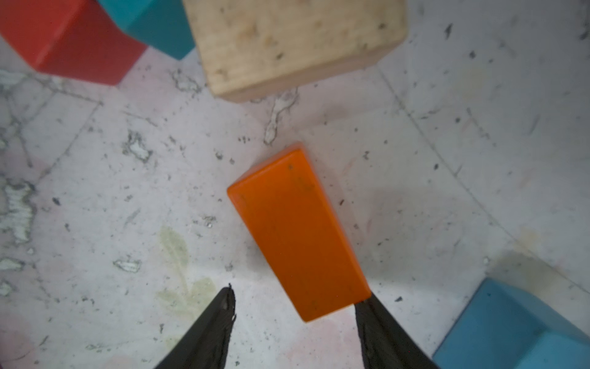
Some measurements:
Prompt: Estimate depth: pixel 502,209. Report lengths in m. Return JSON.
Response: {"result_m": 0.099}

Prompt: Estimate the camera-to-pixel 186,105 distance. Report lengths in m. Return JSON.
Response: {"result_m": 0.093}

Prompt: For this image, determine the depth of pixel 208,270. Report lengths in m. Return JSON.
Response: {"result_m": 0.114}

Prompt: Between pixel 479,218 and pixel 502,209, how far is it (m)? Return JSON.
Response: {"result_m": 0.011}

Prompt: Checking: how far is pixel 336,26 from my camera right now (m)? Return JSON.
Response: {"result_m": 0.058}

